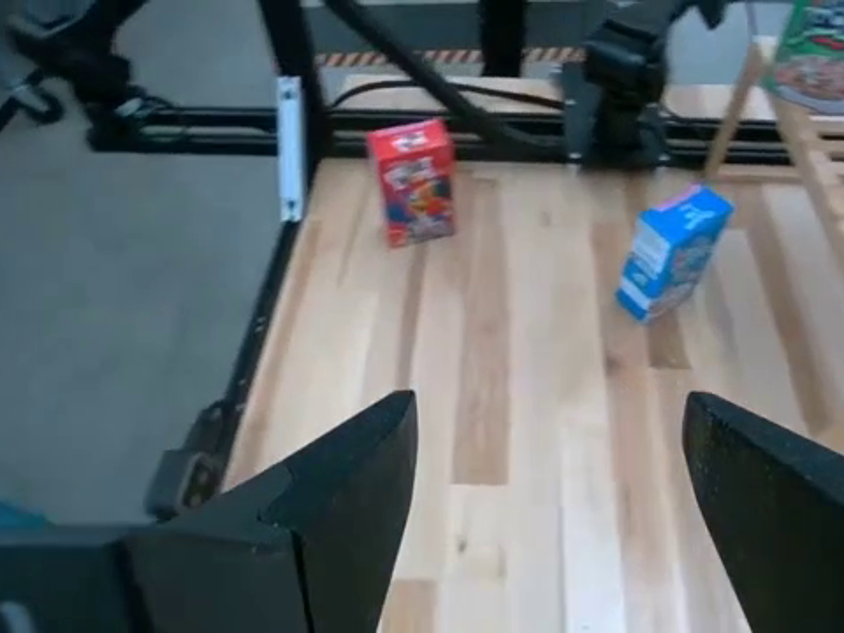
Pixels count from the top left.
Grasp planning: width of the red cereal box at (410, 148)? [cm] 7.0 cm
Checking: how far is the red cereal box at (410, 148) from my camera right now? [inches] 21.0 in
